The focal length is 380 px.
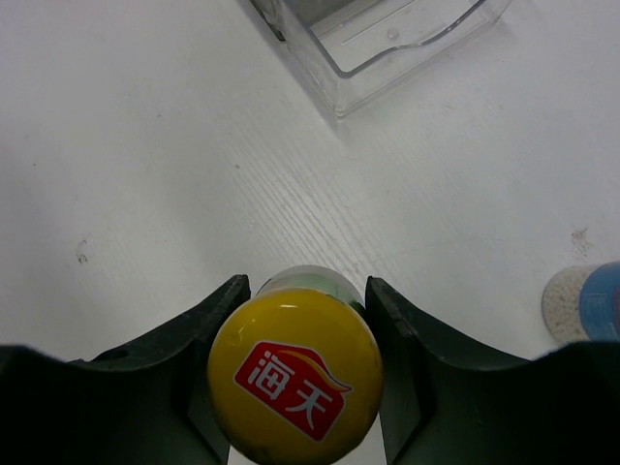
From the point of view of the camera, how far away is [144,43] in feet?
0.994

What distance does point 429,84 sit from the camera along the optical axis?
0.951ft

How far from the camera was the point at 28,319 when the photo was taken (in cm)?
26.6

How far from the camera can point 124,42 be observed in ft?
0.996

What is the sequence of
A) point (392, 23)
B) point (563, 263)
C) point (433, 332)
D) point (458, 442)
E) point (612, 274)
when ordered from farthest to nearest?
point (392, 23), point (563, 263), point (612, 274), point (433, 332), point (458, 442)

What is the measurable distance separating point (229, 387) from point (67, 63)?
0.333 m

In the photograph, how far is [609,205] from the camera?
26.9 centimetres

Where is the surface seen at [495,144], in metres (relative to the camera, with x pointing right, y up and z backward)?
(0.139, 0.064, -0.280)

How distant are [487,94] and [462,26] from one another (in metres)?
0.060

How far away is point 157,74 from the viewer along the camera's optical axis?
29.8 cm

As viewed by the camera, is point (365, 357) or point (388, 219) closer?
point (365, 357)

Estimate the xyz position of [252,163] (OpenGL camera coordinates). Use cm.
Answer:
(-4.0, 5.0, -28.2)

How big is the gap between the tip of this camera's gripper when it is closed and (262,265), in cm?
12.3

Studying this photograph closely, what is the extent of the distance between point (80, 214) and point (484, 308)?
0.970 feet

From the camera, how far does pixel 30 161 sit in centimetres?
28.7

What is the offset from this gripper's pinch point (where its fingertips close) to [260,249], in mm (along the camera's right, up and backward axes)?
(-33, 8, -121)

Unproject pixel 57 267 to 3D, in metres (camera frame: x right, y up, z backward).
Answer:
(-0.179, -0.026, -0.272)

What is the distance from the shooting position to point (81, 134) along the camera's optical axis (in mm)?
290

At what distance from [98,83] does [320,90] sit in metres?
0.175

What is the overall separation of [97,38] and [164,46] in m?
0.056

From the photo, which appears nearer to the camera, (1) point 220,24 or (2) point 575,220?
(2) point 575,220

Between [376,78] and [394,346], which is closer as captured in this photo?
[394,346]

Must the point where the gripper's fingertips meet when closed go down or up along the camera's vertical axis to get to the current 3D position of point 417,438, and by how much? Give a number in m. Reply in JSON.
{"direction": "down", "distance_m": 0.020}

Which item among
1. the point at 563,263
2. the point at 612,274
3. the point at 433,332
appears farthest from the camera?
the point at 563,263

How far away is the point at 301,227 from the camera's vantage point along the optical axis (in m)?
0.273

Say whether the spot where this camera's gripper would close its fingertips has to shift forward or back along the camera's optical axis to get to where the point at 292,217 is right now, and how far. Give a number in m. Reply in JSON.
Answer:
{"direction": "forward", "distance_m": 0.125}

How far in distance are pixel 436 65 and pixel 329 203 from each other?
0.138 metres
